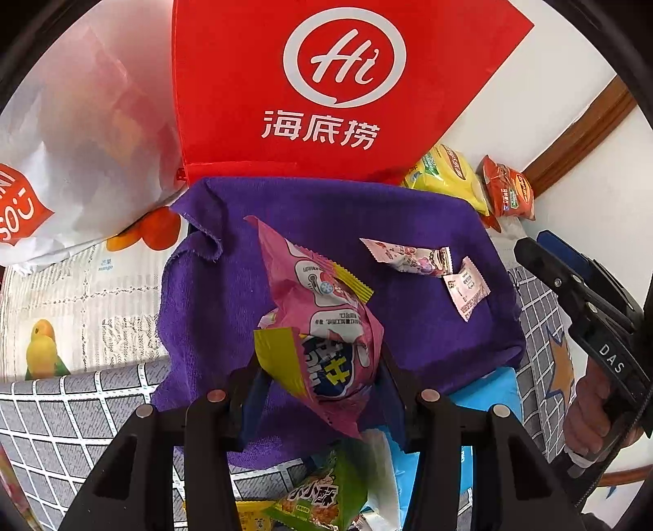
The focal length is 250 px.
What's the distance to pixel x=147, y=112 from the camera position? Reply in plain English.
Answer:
Somewhere near 13.3 cm.
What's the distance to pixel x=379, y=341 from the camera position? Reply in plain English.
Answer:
Somewhere near 10.3 cm.
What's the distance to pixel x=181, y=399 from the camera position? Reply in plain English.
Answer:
Somewhere near 12.3 cm.
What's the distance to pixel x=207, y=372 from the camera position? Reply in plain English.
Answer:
Somewhere near 13.8 cm.
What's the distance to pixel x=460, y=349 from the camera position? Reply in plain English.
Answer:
Somewhere near 22.7 cm.
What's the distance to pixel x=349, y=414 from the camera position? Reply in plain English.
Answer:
Somewhere near 10.7 cm.
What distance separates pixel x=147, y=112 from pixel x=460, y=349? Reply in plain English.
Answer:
Roughly 37.1 cm.
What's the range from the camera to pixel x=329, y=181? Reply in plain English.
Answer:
22.4 cm or so.
